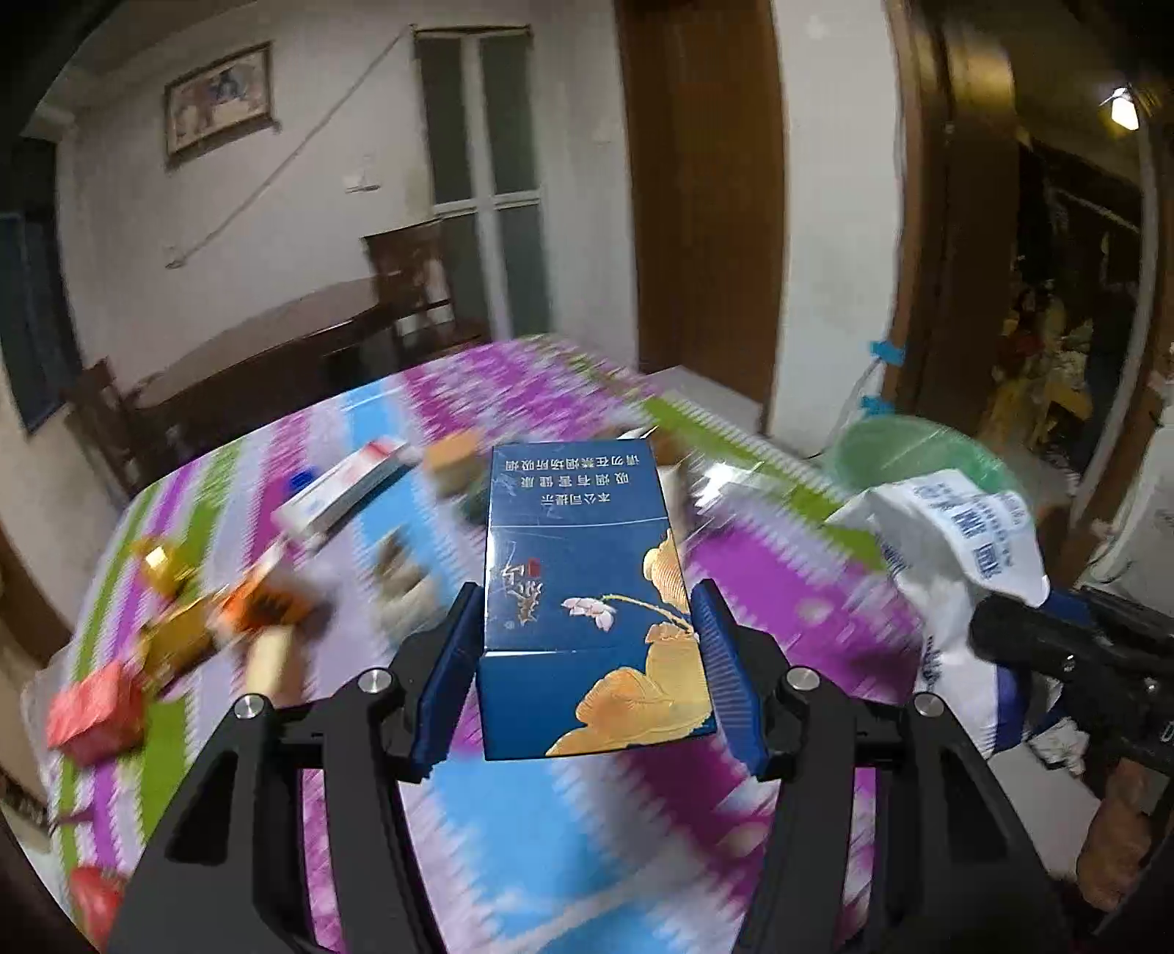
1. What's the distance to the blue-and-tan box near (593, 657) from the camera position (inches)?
I'd estimate 4.0 inches.
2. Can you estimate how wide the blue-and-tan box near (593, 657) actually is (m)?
Maybe 0.052 meters.
